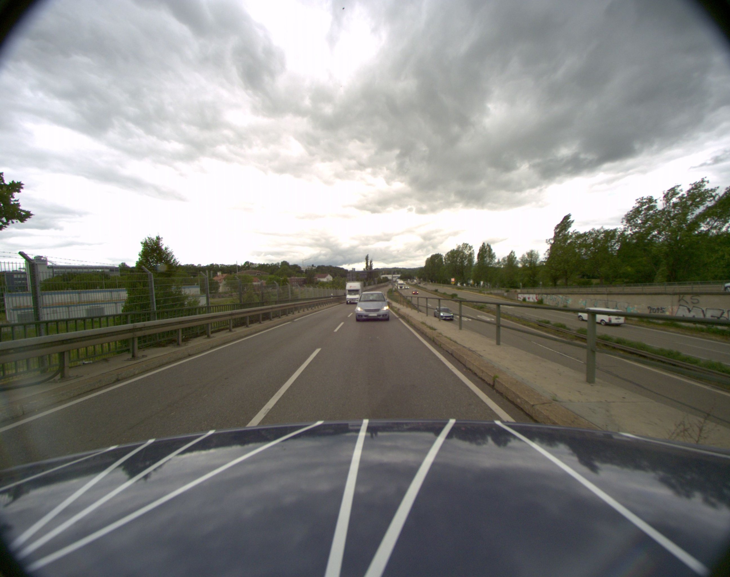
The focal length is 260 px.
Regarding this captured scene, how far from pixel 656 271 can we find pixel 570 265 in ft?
45.8

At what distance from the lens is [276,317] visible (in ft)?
52.7

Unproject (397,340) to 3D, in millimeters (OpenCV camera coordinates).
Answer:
(1040, 1637, 8613)

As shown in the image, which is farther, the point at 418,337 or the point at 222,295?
the point at 222,295

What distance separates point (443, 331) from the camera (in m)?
9.11

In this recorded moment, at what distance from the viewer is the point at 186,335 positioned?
8357 mm

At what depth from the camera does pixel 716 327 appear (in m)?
25.4

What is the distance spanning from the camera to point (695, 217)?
3730 cm

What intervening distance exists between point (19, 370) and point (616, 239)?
73.5 meters

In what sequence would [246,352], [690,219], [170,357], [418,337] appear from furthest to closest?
1. [690,219]
2. [418,337]
3. [246,352]
4. [170,357]

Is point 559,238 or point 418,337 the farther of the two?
point 559,238

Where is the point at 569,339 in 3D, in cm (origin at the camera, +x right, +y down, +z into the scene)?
(1953, 465, 2465)

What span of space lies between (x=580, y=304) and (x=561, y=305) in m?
4.28

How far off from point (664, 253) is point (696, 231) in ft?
17.1

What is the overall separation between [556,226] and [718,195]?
104 feet

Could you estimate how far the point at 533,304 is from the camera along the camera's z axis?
5210 centimetres

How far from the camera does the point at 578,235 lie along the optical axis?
5236cm

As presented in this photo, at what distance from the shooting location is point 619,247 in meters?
49.2

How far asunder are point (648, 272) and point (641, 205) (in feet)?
44.4

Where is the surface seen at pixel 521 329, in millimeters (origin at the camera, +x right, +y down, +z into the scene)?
(17801, 4412, 29397)

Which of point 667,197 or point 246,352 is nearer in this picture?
point 246,352

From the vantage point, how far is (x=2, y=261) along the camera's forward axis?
14.9ft

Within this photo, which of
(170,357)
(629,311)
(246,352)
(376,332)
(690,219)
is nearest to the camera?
(170,357)
